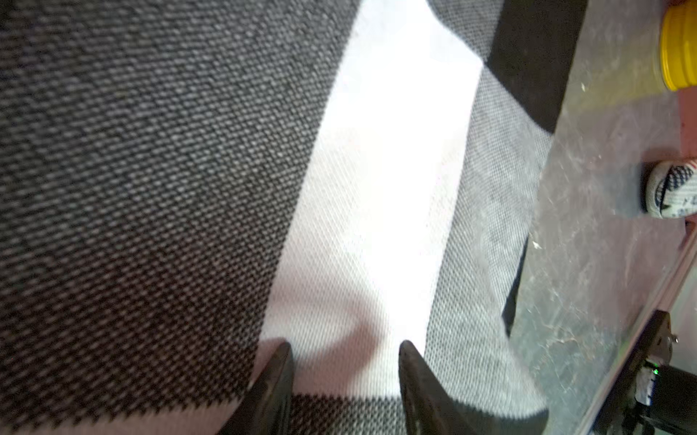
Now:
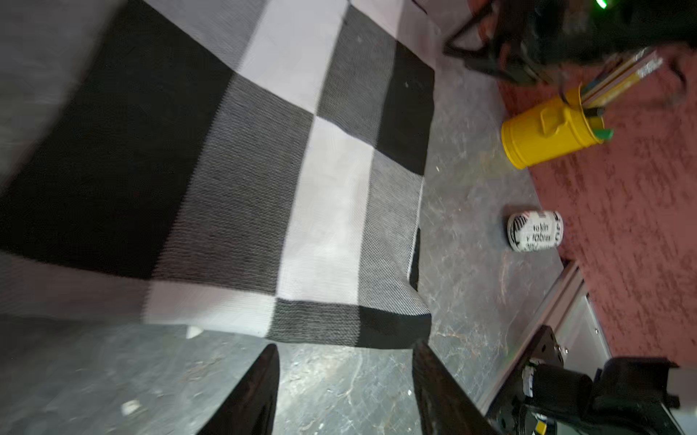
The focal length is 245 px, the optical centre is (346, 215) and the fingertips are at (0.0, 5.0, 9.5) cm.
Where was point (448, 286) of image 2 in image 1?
[574, 274]
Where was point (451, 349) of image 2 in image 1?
[567, 358]
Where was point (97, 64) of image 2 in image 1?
out of view
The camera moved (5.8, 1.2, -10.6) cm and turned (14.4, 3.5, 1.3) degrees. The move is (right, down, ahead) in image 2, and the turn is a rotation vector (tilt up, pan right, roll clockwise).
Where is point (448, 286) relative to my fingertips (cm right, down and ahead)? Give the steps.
In image 1: (574, 274)
Lens distortion: small
With the camera's turn undone = (574, 274) rotated by (-14.4, -3.5, -1.3) degrees = (569, 334)
Shift in x = 569 − 448 = 121 px
Pixels from centre = 569 − 346 = 223 px
Depth = (focal length × move right − pixels from centre × move ahead) / shift = (245 × 5.8 − 223 × (-10.6)) / 121 = (1421 − (-2363.8)) / 121 = 3784.8 / 121 = 31.3 cm
Right of the camera ≈ 13.1 cm
Down from the camera ≈ 8.6 cm
Offset = (right, down, depth) − fingertips = (13.1, 8.6, 31.3) − (0.0, 5.0, 9.5) = (13.1, 3.6, 21.8) cm
Between the fingers? no
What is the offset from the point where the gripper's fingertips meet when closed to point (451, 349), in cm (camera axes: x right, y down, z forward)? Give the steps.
In image 1: (567, 358)
Lens distortion: small
With the camera's turn undone = (567, 358) rotated by (-14.4, -3.5, -1.3) degrees = (586, 438)
Shift in x = 586 − 451 = 135 px
Pixels from centre = 586 − 346 = 240 px
Depth = (focal length × move right − pixels from centre × move ahead) / shift = (245 × 5.8 − 240 × (-10.6)) / 135 = (1421 − (-2544)) / 135 = 3965 / 135 = 29.4 cm
Right of the camera ≈ 12.7 cm
Down from the camera ≈ 15.2 cm
Offset = (right, down, depth) − fingertips = (12.7, 15.2, 29.4) − (0.0, 5.0, 9.5) = (12.7, 10.2, 19.9) cm
Between the fingers? no
